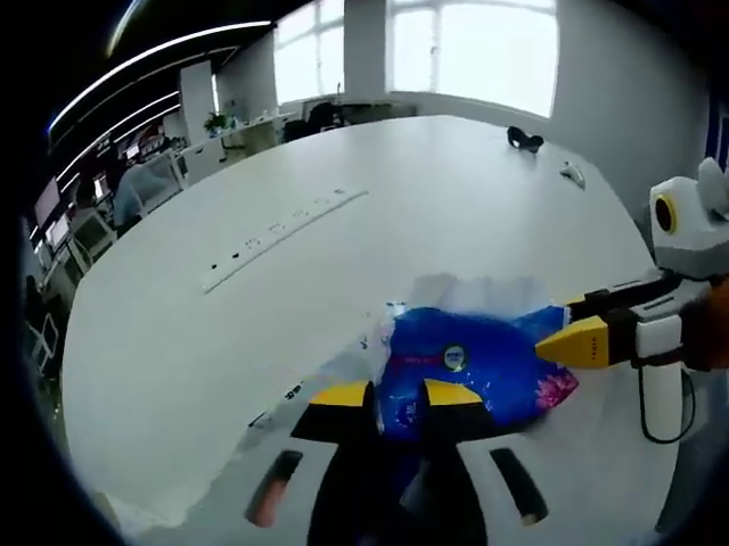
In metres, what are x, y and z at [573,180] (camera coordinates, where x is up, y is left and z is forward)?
(0.317, -0.585, 0.546)

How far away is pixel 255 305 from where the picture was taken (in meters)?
0.21

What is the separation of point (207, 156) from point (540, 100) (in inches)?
133.59

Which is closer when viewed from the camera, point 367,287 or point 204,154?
point 367,287

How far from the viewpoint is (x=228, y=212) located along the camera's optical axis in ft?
1.17

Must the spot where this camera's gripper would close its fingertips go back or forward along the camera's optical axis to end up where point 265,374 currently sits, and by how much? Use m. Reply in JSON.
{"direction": "forward", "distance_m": 0.036}

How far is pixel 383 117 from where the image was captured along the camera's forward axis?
6.407 feet

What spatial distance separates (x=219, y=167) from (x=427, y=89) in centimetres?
247.8

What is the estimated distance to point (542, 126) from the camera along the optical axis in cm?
146.0

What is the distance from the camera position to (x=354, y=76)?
214.6 centimetres

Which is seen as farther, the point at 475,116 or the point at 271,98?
the point at 271,98

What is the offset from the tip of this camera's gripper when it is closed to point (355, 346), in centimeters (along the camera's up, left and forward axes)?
(0.4, 2.0, 4.2)

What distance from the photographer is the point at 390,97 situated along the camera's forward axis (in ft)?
7.03

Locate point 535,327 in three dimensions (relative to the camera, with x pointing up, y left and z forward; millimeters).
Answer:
(-31, -98, 137)

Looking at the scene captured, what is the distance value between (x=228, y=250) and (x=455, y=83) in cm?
251.1

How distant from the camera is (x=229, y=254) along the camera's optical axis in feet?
0.88

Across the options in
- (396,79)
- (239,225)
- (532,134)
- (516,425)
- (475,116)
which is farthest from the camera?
(396,79)

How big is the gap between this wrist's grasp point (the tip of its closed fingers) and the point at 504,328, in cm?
7.7

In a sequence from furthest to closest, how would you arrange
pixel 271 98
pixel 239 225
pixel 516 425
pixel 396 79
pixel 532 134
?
pixel 271 98
pixel 396 79
pixel 532 134
pixel 239 225
pixel 516 425

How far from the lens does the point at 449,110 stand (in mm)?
1912

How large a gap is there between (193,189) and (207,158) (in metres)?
2.28

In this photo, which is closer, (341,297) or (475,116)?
(341,297)

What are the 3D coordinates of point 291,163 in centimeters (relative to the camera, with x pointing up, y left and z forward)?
(30.3, 25.1, 53.2)

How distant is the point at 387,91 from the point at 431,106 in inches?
22.30

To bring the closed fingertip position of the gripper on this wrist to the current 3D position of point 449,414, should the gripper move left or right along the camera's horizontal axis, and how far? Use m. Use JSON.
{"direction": "right", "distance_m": 0.027}

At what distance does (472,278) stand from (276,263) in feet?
0.70

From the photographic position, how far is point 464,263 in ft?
0.83
